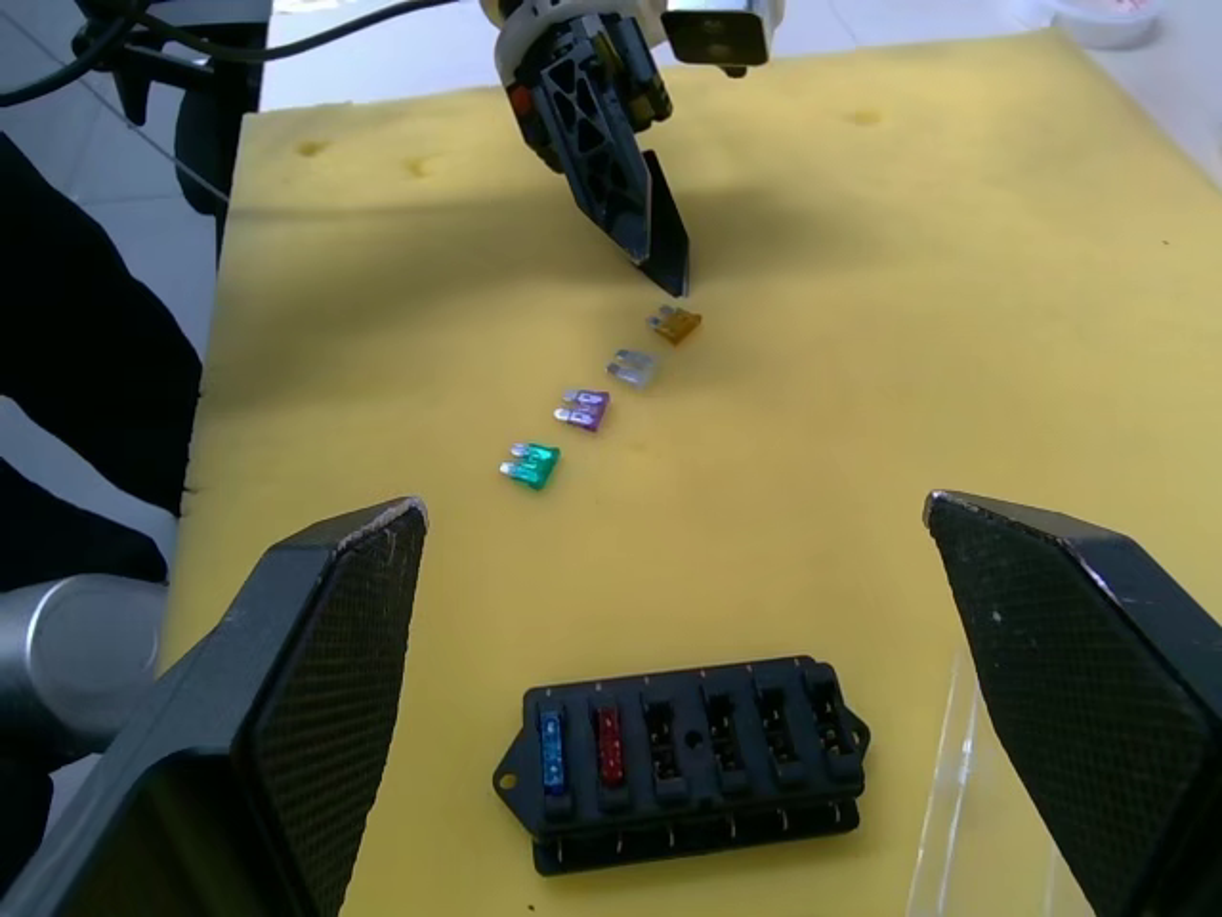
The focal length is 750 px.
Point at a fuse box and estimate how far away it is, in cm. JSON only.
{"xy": [688, 767], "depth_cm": 19.5}
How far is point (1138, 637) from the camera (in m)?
0.065
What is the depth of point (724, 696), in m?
0.205
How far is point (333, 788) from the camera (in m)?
0.070
